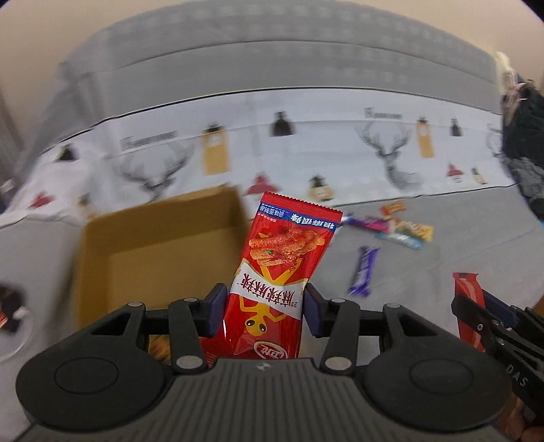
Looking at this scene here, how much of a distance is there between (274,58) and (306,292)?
56.2cm

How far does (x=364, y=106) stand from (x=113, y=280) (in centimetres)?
69.6

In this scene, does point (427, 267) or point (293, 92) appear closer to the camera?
point (427, 267)

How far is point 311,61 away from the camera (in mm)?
510

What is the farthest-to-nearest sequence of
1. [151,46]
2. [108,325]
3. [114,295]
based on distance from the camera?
[151,46]
[114,295]
[108,325]

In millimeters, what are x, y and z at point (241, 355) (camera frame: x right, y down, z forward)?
(-14, 72, 131)

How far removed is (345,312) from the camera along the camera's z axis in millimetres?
91

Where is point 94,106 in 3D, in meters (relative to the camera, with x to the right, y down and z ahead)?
(-0.402, -0.284, 0.442)

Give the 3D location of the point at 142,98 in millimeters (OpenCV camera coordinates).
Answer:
(-281, -295, 473)

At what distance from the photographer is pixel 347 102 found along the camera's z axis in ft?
1.841

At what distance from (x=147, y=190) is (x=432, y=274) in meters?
0.663

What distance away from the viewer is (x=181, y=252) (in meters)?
0.444

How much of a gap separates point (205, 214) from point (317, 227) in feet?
0.990

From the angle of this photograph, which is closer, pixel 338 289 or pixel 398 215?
pixel 338 289

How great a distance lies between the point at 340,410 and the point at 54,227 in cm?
48.0

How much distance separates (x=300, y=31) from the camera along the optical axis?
0.467m

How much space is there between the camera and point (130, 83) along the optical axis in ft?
1.477

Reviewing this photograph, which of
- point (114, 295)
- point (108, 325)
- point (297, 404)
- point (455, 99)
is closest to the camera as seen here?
point (297, 404)

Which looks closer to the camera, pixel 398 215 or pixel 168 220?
pixel 168 220

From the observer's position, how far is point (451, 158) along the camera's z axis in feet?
2.057

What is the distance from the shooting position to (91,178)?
1.517ft

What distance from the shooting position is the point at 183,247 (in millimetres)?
451

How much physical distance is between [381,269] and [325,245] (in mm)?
349
